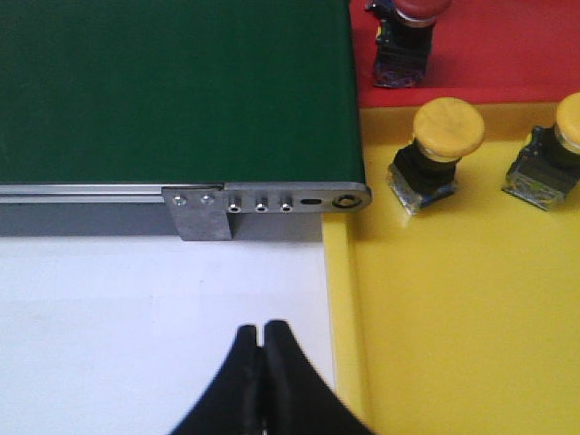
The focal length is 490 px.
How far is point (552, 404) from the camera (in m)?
0.279
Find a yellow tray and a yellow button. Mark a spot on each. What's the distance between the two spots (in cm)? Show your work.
Yellow tray: at (456, 298), depth ≈ 30.9 cm
Yellow button: at (447, 124), depth ≈ 27.2 cm
Gap across the image ≈ 10.3 cm
Depth gap = 30.9 - 27.2 = 3.7 cm
Straight-line distance = √(gap across the image² + depth gap²) = √(10.3² + 3.7²) = 10.9 cm
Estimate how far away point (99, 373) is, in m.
0.300
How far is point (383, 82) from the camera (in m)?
0.374
